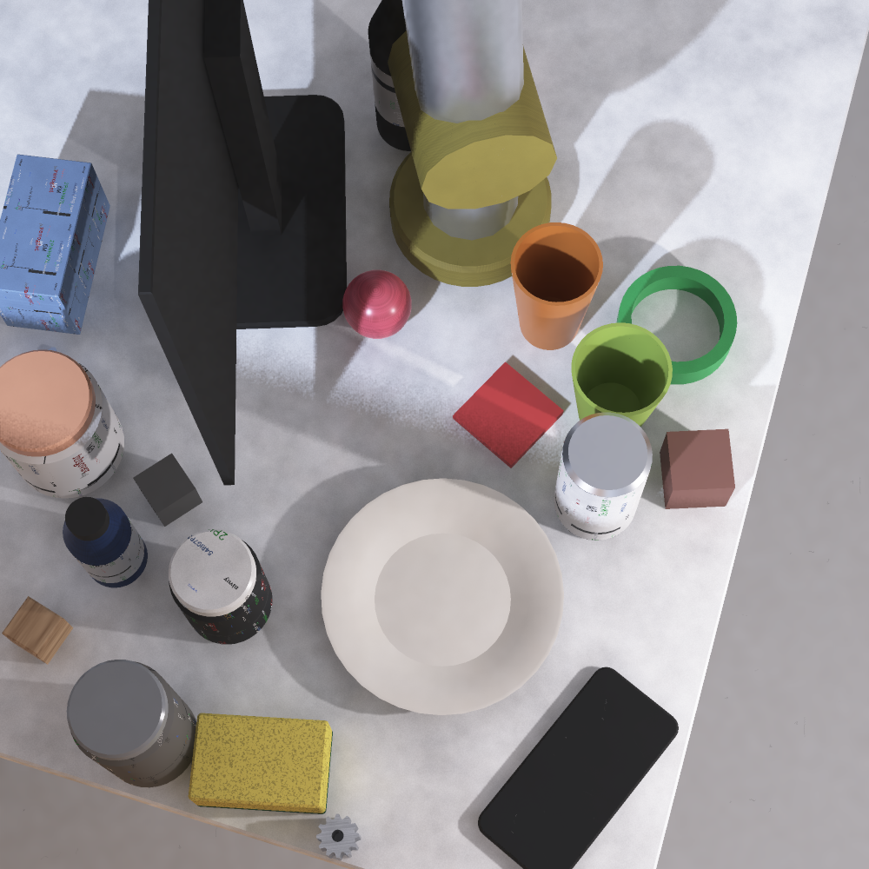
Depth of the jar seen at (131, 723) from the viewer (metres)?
1.09 metres
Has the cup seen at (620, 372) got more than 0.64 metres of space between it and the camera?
yep
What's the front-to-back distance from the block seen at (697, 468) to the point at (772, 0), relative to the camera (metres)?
0.20 metres
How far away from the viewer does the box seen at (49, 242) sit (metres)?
1.29 metres
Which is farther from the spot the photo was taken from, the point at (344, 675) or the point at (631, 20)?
the point at (631, 20)
